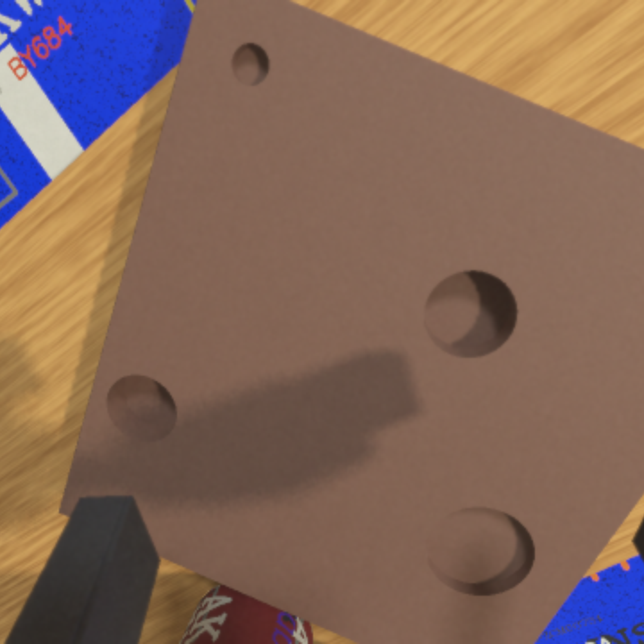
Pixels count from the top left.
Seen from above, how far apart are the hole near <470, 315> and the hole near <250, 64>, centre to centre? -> 97 mm.
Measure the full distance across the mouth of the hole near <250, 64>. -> 11 mm.
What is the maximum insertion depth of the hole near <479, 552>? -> 6 mm.
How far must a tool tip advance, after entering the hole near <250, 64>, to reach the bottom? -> 4 mm.
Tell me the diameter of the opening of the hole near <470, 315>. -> 28 mm.
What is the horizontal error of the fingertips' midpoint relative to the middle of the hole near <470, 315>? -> 32 mm.
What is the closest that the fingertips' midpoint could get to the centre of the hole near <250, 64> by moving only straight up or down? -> 105 mm.
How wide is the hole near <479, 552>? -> 37 mm.
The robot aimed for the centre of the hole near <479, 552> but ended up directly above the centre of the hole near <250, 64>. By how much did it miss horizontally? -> 174 mm.
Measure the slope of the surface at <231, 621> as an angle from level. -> 90 degrees.
